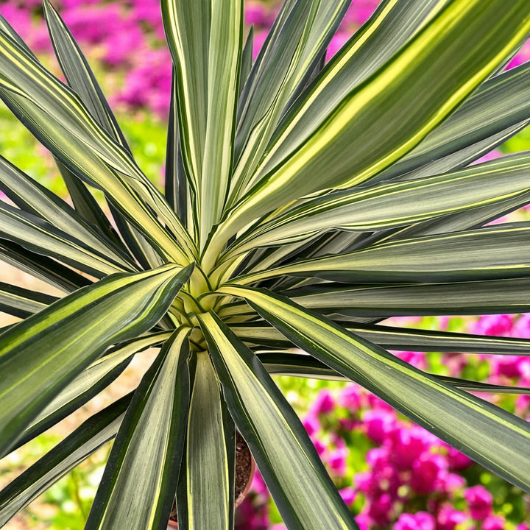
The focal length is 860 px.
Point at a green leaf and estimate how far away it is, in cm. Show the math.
Position in the image: (148, 446)
Endpoints: (123, 527), (185, 328)
Span in pixels = sqrt((185 - 123)**2 + (527 - 328)**2) = 208 px
Physical span ~ 21.0 cm
Distance = focal length * physical span / span in pixels = 860 * 21.0 / 208 = 86.8 cm
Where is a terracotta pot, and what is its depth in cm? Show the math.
Position in the image: (240, 474)
Endpoints: (171, 529), (252, 456)
Span in pixels = sqrt((252 - 171)**2 + (529 - 456)**2) = 109 px
Physical span ~ 15.8 cm
Distance = focal length * physical span / span in pixels = 860 * 15.8 / 109 = 124.7 cm
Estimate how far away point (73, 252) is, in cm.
101.3
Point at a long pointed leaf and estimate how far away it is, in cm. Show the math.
Position in the image: (274, 436)
Endpoints: (204, 313), (327, 527)
Span in pixels = sqrt((327 - 204)**2 + (527 - 313)**2) = 247 px
Physical span ~ 24.5 cm
Distance = focal length * physical span / span in pixels = 860 * 24.5 / 247 = 85.3 cm
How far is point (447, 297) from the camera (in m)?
0.993
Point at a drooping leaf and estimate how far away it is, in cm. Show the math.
Position in the image: (89, 384)
Endpoints: (12, 449), (168, 331)
Span in pixels = sqrt((168 - 12)**2 + (449 - 331)**2) = 196 px
Physical span ~ 21.7 cm
Distance = focal length * physical span / span in pixels = 860 * 21.7 / 196 = 95.2 cm
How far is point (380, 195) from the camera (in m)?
0.970
